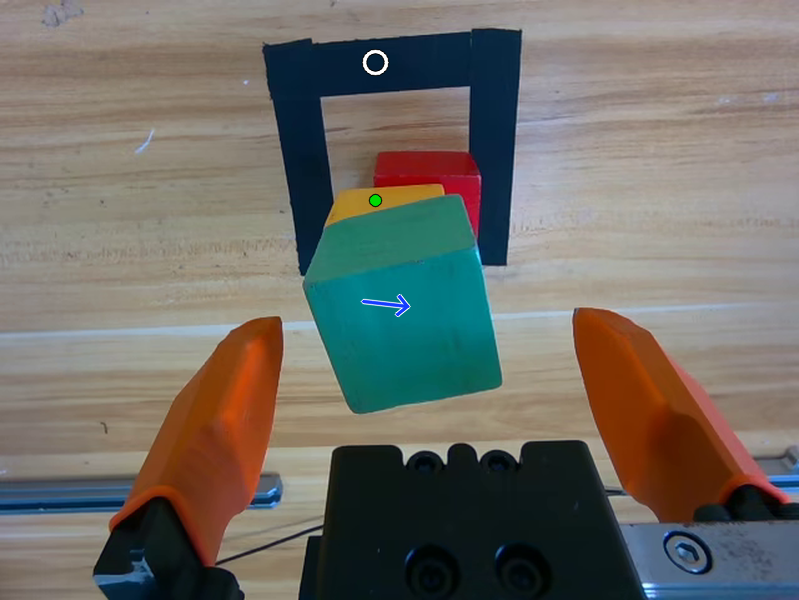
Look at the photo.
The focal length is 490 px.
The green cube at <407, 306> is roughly 40 mm across.
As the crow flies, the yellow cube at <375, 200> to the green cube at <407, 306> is 53 mm.
